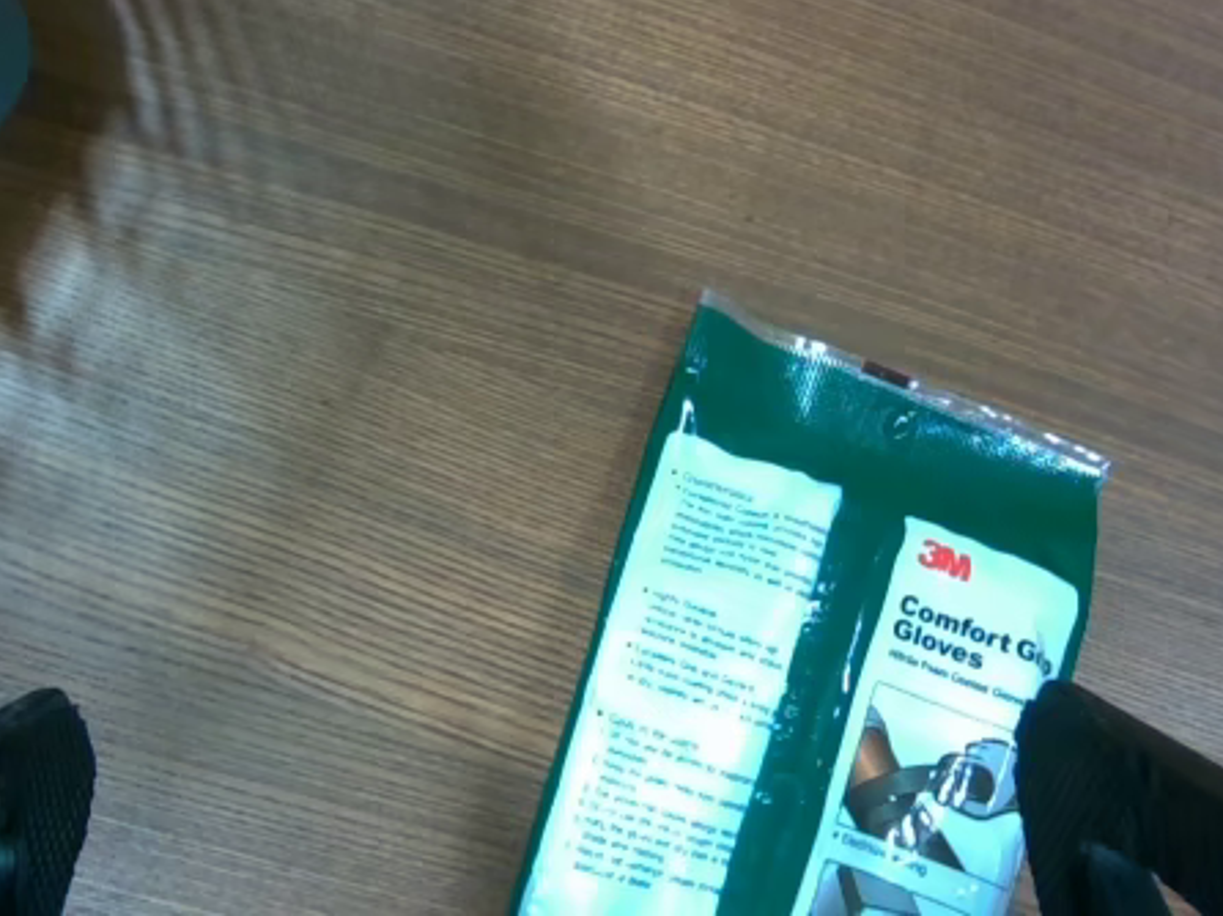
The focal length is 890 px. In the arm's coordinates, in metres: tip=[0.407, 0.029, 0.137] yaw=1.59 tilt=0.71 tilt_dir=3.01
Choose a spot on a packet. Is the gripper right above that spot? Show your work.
Packet: at (848, 596)
Where the gripper would land: (482, 681)
Offset right in the image ≈ 0.097 m
Offset up in the image ≈ 0.023 m
Image right, in the arm's axes = (cos(yaw), sin(yaw)) = (cos(1.59), sin(1.59)) = (-0.019, 1.000)
Image up, in the arm's axes = (-sin(yaw), cos(yaw)) = (-1.000, -0.019)
Move = offset right × image right + offset up × image up = 0.097 × (-0.019, 1.000) + 0.023 × (-1.000, -0.019) = (-0.025, 0.097) m
Goal = tip + move = (0.407, 0.029) + (-0.025, 0.097) = (0.382, 0.126) m
Length of the move = √((-0.025)² + 0.097²) = 0.100 m
Lined up (within 0.02 m)? 0.100 ≥ 0.02, so no
